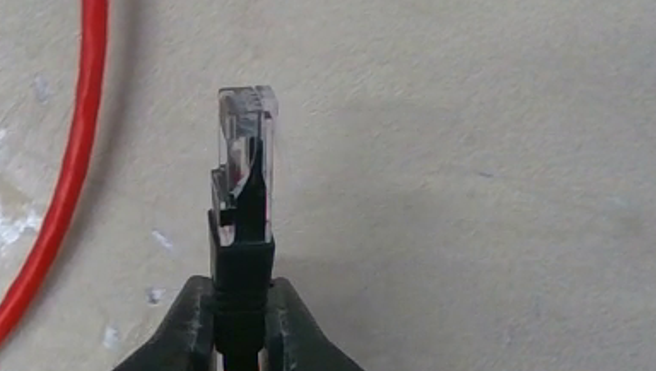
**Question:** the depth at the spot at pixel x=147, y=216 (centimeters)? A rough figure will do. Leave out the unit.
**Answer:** 17

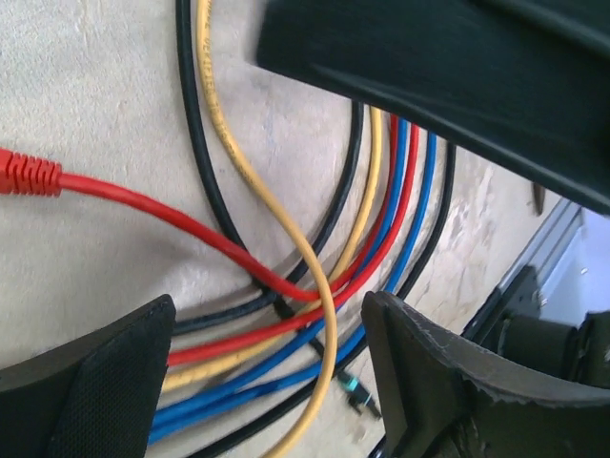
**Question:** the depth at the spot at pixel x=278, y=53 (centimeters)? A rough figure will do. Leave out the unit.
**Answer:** 7

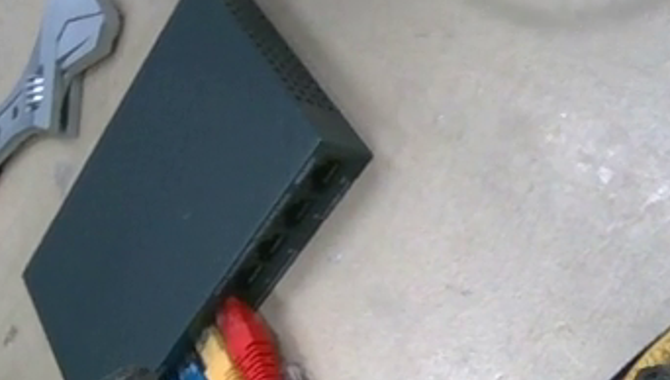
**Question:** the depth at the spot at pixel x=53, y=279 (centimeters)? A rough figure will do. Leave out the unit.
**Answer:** 36

